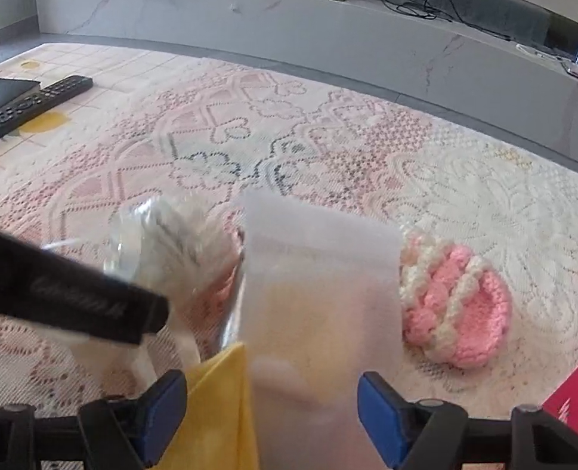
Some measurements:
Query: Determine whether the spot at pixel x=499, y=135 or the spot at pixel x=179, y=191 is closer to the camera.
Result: the spot at pixel x=179, y=191
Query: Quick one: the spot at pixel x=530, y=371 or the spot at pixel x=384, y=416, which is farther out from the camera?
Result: the spot at pixel x=530, y=371
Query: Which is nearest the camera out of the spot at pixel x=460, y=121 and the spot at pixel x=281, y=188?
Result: the spot at pixel x=281, y=188
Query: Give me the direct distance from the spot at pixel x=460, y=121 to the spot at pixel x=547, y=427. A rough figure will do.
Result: 164cm
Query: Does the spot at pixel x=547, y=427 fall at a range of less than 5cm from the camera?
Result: nope
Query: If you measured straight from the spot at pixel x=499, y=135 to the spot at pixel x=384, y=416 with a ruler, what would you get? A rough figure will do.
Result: 165cm
